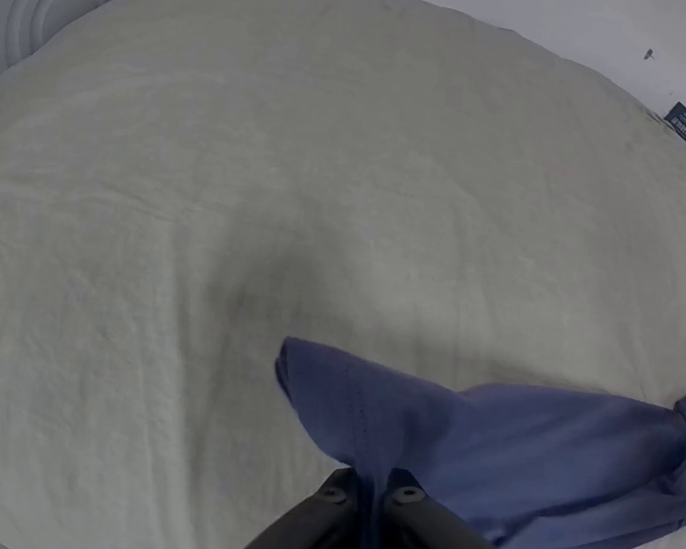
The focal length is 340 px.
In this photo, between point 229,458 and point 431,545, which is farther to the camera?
point 229,458

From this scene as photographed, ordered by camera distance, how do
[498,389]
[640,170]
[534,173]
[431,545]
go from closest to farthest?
1. [431,545]
2. [498,389]
3. [534,173]
4. [640,170]

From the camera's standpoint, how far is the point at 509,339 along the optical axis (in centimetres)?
26.9

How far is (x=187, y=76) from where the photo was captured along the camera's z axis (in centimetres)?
36.4

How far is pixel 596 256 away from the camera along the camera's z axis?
33.9 centimetres

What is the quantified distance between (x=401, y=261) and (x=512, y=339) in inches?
4.69

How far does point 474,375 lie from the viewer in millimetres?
250

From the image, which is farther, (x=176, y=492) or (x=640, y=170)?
(x=640, y=170)

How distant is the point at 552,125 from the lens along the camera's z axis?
46.2cm

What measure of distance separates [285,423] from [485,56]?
0.708 metres

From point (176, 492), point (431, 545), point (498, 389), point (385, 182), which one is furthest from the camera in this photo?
point (385, 182)

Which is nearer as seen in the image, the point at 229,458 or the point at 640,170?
the point at 229,458

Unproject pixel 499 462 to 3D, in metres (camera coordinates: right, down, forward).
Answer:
(0.116, 0.139, 0.210)

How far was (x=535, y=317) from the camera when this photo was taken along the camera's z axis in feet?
0.930

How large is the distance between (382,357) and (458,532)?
185 mm

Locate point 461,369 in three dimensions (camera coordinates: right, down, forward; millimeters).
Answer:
(93, 74, 250)

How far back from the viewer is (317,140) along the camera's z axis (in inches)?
13.18

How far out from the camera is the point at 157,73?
0.364 meters

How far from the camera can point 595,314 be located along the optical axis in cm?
29.9

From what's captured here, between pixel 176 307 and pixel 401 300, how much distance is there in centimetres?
17.4

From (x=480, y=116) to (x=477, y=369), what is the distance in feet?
1.142

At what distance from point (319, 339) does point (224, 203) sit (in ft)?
0.473

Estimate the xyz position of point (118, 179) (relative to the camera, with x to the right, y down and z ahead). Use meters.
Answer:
(-0.217, -0.098, 0.282)
